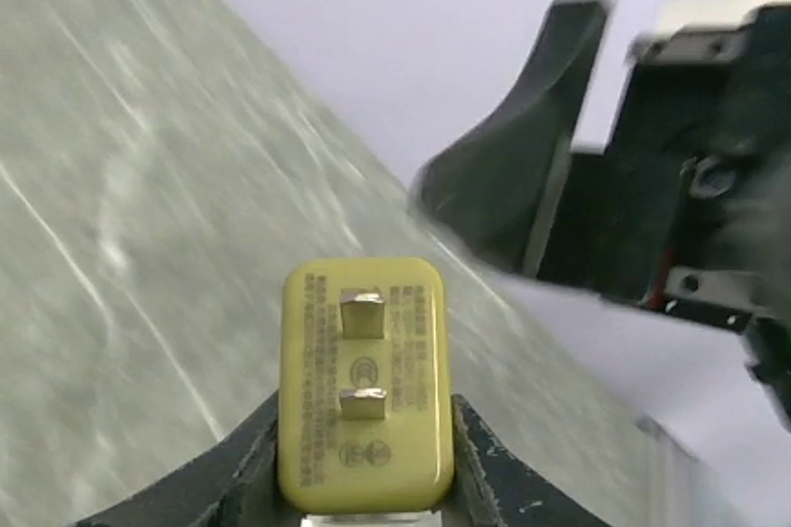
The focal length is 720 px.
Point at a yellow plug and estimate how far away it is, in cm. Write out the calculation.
Position in the image: (363, 433)
Opposite edges: (279, 386), (449, 386)
Apparent size = 449 − 279 = 170 px
Real size ≈ 2.6 cm
Distance from the camera = focal length × real size / apparent size = 720 × 2.6 / 170 = 11.0 cm
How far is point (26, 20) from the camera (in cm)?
45.2
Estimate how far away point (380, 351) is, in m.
0.11
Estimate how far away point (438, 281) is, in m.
0.12
